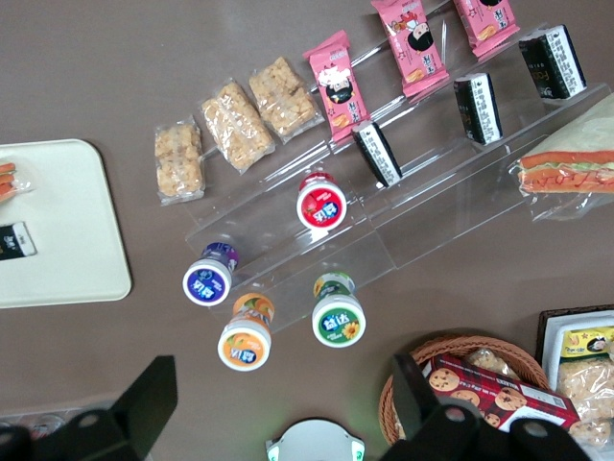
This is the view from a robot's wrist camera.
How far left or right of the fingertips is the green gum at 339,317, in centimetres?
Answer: 3.7 cm to the right, roughly.
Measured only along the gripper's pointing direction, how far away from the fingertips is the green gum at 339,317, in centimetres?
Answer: That'd be 21.7 cm.
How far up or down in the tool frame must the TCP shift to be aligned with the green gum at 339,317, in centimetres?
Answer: It's 6.3 cm down.
